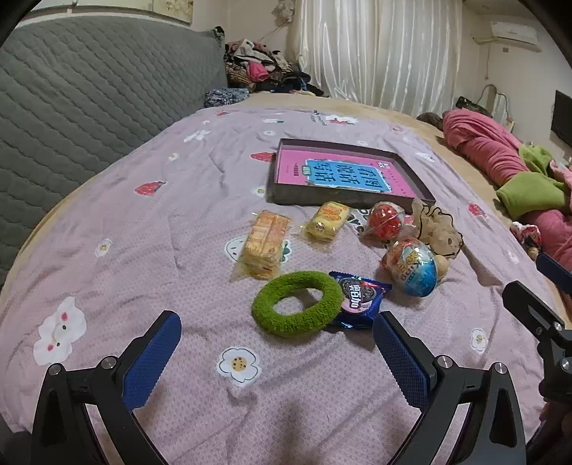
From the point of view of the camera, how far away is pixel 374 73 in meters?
2.042

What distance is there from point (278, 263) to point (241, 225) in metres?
0.084

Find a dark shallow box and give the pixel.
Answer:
(275, 174)

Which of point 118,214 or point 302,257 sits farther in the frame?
point 118,214

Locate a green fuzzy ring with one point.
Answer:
(297, 303)

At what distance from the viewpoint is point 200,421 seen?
12.0 centimetres

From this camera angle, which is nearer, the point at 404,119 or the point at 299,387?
the point at 299,387

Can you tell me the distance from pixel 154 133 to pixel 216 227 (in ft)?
2.261

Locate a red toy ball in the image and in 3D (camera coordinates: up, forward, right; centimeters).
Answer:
(386, 222), at (1.4, 27.5, 12.9)

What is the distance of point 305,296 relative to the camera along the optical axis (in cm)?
22.5

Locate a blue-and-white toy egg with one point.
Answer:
(412, 267)

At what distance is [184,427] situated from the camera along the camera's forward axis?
113mm

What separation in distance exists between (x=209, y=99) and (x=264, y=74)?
64.5 cm

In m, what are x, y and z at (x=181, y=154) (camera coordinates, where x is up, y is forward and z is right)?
(0.192, 0.493, -0.250)

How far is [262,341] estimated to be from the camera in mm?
182

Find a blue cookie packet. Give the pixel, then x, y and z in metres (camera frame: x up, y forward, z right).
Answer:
(360, 300), at (-0.062, 0.196, 0.069)

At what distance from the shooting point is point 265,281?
0.780 feet

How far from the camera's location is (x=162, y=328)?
0.285 feet

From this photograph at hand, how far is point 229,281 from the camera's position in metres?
0.233

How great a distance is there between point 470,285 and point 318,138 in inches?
20.21

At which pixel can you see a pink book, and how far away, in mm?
(342, 174), 458 mm

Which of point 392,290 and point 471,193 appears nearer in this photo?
point 392,290

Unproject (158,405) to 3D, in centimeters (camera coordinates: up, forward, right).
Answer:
(-13.6, 12.2, -10.1)
